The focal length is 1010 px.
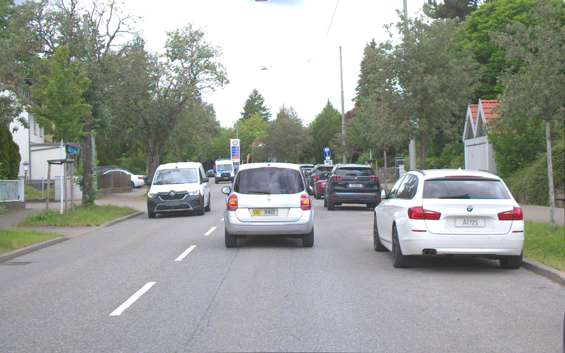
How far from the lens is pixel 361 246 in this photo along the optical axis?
1946cm

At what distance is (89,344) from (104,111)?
26750 mm

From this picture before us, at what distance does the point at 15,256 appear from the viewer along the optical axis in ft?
59.5

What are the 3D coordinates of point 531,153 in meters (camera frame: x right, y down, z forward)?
(9.16, -0.69, 36.82)

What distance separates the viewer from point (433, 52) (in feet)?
110

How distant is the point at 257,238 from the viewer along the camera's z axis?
1774 cm

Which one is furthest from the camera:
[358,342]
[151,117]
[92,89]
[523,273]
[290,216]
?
[151,117]

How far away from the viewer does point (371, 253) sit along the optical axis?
17.8 meters

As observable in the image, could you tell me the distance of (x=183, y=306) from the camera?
11.2 meters

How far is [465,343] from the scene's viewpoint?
8.75 metres

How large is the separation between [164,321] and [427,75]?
24.6 metres

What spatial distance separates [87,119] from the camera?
30.0 metres

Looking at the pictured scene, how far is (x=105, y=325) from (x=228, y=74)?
4356 cm

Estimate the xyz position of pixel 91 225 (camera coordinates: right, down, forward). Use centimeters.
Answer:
(-530, 146, 2830)

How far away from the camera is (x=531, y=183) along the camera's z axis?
34028mm

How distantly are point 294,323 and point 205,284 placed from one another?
11.8ft

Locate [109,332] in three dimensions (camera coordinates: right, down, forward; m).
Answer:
(-1.62, 1.51, 9.55)

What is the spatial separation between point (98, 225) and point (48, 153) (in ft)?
142

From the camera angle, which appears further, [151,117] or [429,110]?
[151,117]

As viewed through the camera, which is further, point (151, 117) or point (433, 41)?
point (151, 117)

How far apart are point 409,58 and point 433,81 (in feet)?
3.95

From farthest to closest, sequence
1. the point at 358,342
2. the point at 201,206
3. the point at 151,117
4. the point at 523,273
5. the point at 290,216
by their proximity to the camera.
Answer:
the point at 151,117 → the point at 201,206 → the point at 290,216 → the point at 523,273 → the point at 358,342

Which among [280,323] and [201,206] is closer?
[280,323]
